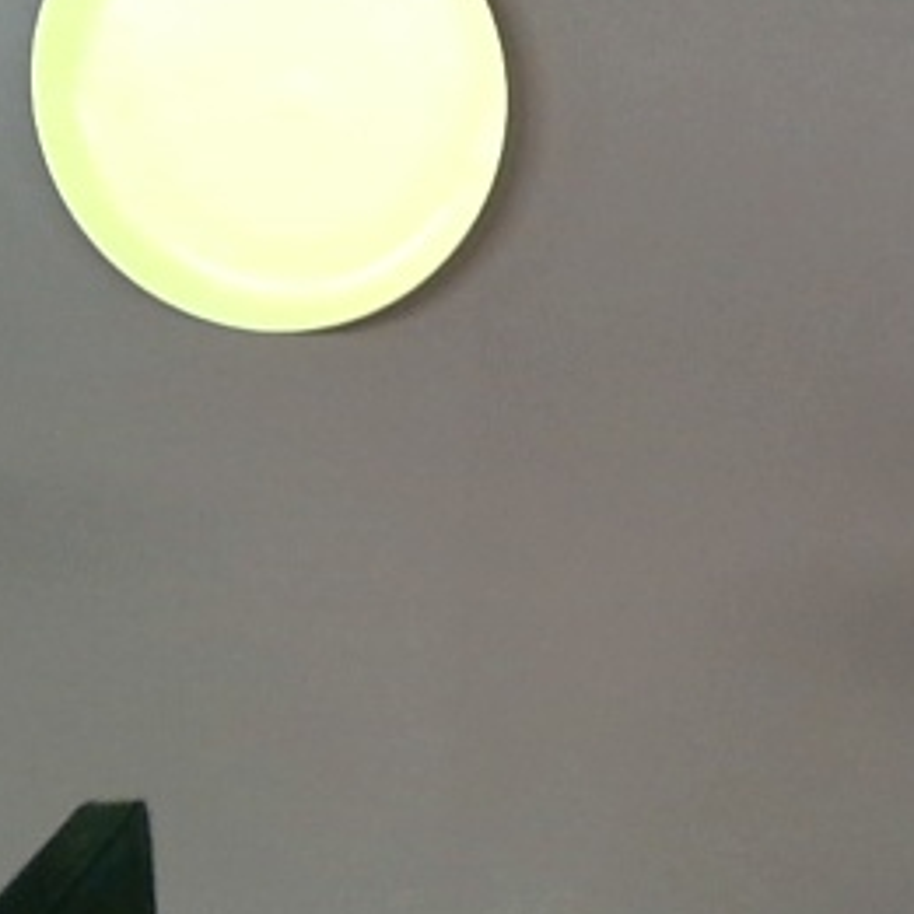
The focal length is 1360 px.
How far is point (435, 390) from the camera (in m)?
0.563
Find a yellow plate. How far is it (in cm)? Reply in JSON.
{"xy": [271, 75], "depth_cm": 53.6}
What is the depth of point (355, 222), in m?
0.546
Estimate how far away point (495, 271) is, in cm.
55.3
